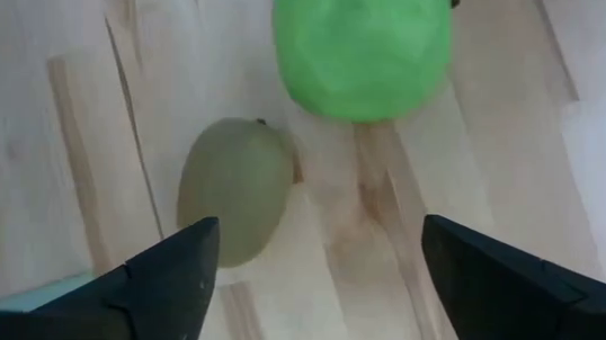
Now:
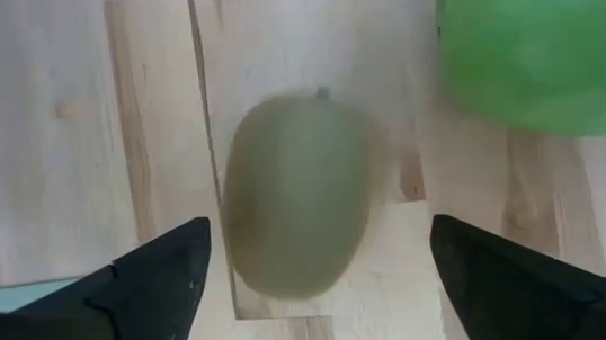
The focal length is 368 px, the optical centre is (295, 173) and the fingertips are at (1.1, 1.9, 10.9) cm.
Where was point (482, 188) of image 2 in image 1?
[342, 168]
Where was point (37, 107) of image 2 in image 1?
out of view
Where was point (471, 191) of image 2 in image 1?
[335, 171]
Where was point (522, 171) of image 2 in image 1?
[365, 153]
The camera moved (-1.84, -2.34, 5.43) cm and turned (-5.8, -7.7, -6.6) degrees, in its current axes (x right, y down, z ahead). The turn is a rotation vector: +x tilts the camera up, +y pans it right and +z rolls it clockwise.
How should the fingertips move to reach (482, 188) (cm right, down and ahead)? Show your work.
In image 1: (342, 168)
Lens distortion: small
Corrected for the turn = (342, 168) rotated by (5.8, 7.7, 6.6) degrees = (396, 138)
Disparity in x = 396 − 482 = -86 px
Pixels from centre = 396 − 295 = 101 px
Depth = (focal length × move right − pixels from centre × move ahead) ÷ disparity = (368 × (-1.84) − 101 × 5.43) ÷ (-86) = (-677.12 − 548.43) ÷ (-86) = -1225.55 ÷ (-86) = 14.3 cm
Right of the camera = (x − centre x) × depth ÷ focal length = (482 − 295) × 14.3 ÷ 368 = 7.3 cm
Down from the camera = (y − centre y) × depth ÷ focal length = (188 − 173) × 14.3 ÷ 368 = 0.6 cm
From the fingertips = (right, down, depth) − fingertips = (7.3, 0.6, 14.3) − (1.1, 1.9, 10.9) = (6.2, -1.3, 3.4) cm
Is that point where the fingertips would close? no
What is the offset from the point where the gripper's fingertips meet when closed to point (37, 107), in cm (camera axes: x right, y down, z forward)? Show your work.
In image 1: out of view, so can't triangulate
Depth by eye ≈ 18.6 cm
Right of the camera ≈ -13.2 cm
Down from the camera ≈ -3.4 cm
From the fingertips = (right, down, depth) − fingertips = (-13.2, -3.4, 18.6) − (1.1, 1.9, 10.9) = (-14.3, -5.3, 7.7) cm
Is that point where the fingertips would close? no
